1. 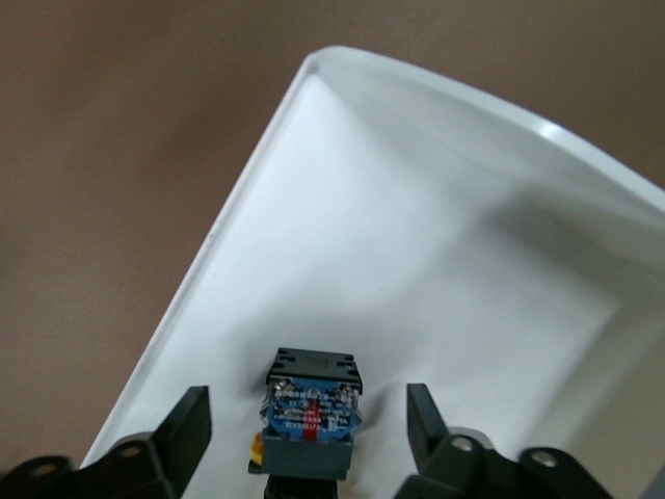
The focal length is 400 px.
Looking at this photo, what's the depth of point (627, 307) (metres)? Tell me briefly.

About 0.179 m.

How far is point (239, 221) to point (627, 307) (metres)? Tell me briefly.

About 0.175 m, straight-line.

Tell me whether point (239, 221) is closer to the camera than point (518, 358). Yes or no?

yes

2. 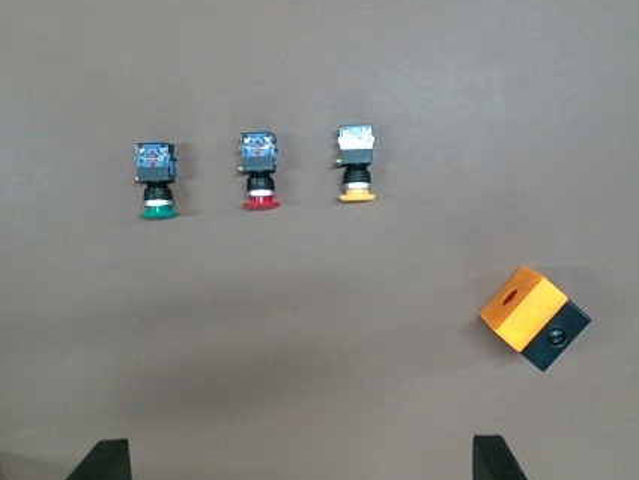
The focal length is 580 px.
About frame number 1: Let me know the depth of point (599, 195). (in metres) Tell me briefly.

About 0.122 m.

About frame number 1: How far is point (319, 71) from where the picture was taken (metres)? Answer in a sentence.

I'd estimate 0.151 m.

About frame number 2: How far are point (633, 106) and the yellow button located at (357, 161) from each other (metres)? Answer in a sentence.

I get 0.302 m.

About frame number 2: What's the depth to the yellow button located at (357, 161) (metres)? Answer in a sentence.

I'd estimate 0.599 m.

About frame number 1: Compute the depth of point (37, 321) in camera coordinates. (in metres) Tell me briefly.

Maybe 0.382 m.

